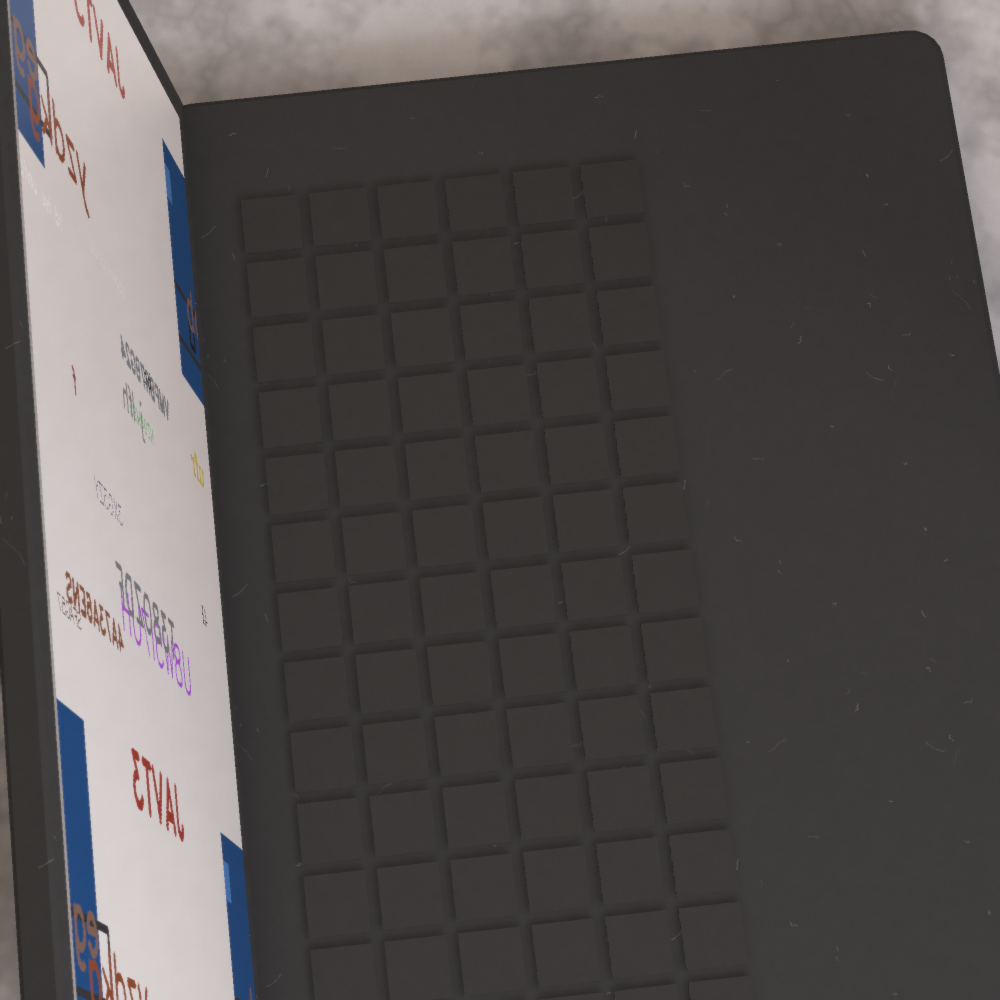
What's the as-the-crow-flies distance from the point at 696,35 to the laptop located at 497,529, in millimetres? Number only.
164

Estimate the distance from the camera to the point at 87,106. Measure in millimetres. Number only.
643

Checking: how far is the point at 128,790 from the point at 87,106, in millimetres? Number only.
165

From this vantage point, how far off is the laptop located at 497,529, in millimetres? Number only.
740

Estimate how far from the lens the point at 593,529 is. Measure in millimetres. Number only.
740

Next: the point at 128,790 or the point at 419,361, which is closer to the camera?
point at 128,790

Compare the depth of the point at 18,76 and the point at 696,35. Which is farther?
point at 696,35

